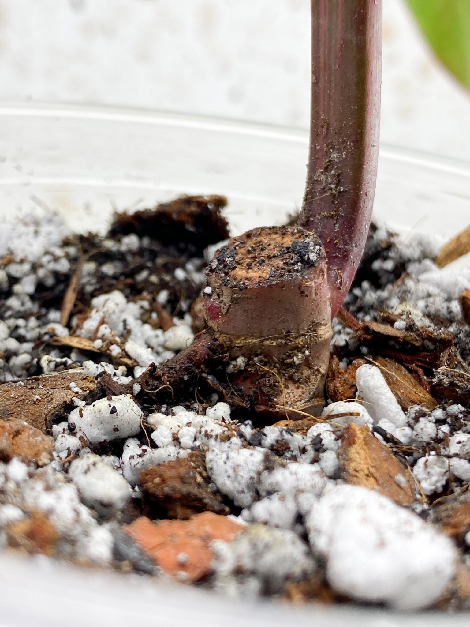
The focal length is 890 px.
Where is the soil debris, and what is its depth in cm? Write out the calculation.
Pixel: (178, 222)
Endpoints: (111, 227), (226, 220)
Span in pixels = sqrt((226 - 111)^2 + (227 - 220)^2) = 115 px
Physical span ≈ 2.0 cm
Distance from the camera = focal length * physical span / span in pixels = 890 * 2.0 / 115 = 15.5 cm
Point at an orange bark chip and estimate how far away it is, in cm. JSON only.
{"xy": [184, 543], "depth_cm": 8.6}
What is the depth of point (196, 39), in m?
0.20
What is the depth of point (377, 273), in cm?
14.4
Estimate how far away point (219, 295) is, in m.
0.11
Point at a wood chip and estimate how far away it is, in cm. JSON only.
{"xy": [180, 488], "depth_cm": 9.4}
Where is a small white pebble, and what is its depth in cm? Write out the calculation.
Pixel: (380, 549)
Endpoints: (311, 510), (445, 587)
Span in pixels = sqrt((445 - 311)^2 + (587 - 510)^2) = 155 px
Physical span ≈ 1.4 cm
Distance from the camera = focal length * physical span / span in pixels = 890 * 1.4 / 155 = 8.0 cm
